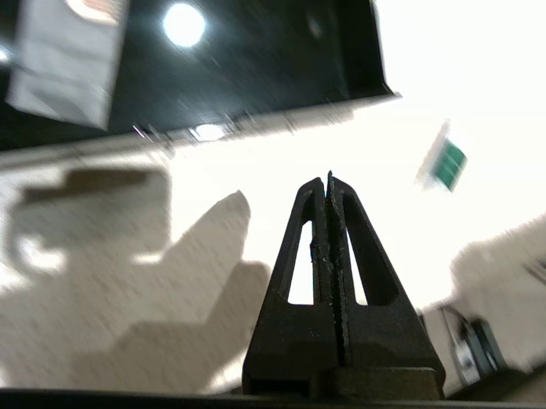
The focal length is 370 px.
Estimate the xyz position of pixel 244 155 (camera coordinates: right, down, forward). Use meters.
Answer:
(-0.017, -0.029, 0.223)

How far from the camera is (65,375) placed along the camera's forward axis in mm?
197

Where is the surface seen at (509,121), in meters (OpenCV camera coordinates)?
(0.189, -0.066, 0.285)

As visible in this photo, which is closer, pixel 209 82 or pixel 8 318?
pixel 8 318

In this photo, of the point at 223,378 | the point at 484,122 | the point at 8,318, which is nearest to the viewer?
the point at 8,318

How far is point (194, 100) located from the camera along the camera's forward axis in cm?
22.4

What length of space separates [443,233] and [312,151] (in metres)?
0.117

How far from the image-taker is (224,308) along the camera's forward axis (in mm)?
220

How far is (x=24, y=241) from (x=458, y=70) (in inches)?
11.73

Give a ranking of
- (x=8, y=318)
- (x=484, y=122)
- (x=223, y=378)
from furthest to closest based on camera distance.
(x=484, y=122), (x=223, y=378), (x=8, y=318)

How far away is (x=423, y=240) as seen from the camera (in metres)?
0.260

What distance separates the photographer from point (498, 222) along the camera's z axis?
27.8 centimetres

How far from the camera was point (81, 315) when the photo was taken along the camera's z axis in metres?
0.199

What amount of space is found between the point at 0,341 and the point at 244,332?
0.123 m

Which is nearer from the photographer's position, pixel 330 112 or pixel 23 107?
pixel 23 107

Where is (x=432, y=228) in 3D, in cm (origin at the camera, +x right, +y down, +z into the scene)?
(11.6, 1.7, 26.2)

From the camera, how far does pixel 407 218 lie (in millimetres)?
256

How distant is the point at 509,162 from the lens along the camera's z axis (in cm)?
28.4

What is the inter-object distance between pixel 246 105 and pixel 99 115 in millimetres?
83

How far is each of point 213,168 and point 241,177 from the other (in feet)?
0.056

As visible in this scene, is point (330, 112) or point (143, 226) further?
point (330, 112)

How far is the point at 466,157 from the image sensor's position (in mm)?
271

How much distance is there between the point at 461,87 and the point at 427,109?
37mm
